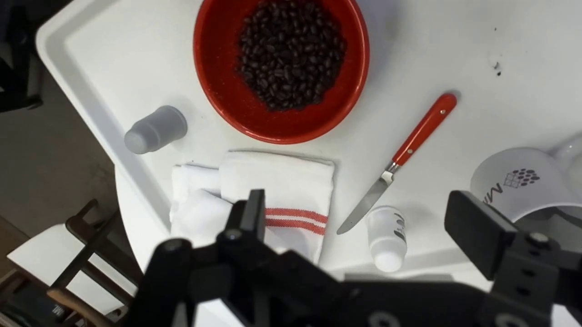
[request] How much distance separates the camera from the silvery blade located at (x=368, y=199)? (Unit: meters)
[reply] 0.40 meters
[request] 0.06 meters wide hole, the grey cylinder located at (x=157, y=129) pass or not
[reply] yes
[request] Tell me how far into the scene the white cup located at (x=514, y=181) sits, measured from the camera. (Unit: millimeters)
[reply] 296 millimeters
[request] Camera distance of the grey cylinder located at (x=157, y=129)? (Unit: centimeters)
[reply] 38 centimeters
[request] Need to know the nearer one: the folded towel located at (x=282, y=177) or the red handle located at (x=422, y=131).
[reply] the red handle
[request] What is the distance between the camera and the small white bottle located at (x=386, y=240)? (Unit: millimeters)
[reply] 364 millimeters
